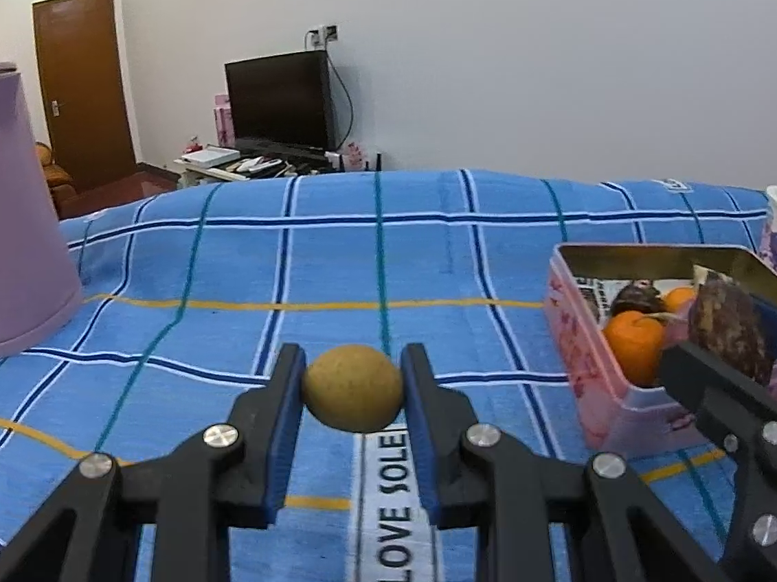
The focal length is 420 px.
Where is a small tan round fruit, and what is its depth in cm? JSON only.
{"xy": [354, 386], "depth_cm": 10.1}
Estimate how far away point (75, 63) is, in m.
3.225
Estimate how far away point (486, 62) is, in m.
1.268
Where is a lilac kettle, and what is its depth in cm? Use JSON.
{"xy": [6, 272], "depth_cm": 24.8}
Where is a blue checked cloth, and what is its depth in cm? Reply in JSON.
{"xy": [365, 250], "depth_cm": 33.6}
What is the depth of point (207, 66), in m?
2.487
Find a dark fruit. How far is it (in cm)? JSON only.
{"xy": [639, 296], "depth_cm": 21.6}
